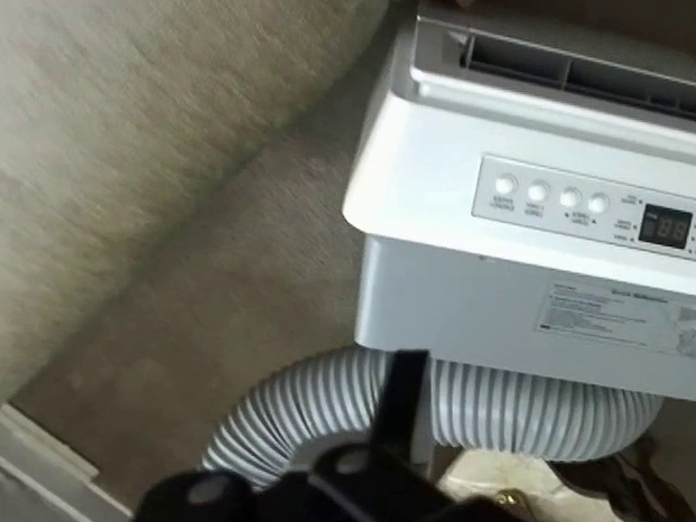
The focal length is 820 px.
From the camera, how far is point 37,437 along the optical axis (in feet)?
5.335

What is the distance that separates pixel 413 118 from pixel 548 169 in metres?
0.109

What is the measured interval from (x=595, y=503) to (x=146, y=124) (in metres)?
0.687

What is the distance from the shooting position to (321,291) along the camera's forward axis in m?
1.475

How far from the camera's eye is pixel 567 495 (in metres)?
0.993

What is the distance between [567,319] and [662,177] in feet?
0.472

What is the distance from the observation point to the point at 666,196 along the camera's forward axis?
1.985 feet

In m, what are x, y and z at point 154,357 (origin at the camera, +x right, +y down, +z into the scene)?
(-0.335, 0.173, 1.545)

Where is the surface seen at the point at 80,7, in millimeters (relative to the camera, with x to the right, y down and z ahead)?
(-207, -201, 706)

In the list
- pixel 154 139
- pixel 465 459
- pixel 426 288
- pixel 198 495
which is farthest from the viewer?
pixel 465 459

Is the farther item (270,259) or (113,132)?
(270,259)

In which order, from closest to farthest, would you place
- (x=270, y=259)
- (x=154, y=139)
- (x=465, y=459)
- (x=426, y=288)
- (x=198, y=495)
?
(x=198, y=495), (x=426, y=288), (x=154, y=139), (x=465, y=459), (x=270, y=259)

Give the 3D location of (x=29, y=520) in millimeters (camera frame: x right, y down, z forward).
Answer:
(-547, 457, 1565)

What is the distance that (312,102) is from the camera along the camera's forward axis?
77.7cm

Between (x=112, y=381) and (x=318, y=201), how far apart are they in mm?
508

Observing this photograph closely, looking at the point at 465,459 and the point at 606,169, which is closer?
the point at 606,169

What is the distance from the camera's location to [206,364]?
1.545 m

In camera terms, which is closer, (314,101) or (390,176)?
(390,176)

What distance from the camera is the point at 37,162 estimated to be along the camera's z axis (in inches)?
28.91

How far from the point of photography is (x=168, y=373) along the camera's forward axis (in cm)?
155.7

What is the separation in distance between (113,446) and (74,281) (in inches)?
35.66

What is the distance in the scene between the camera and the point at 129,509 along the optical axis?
1682mm

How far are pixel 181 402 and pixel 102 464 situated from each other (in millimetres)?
202
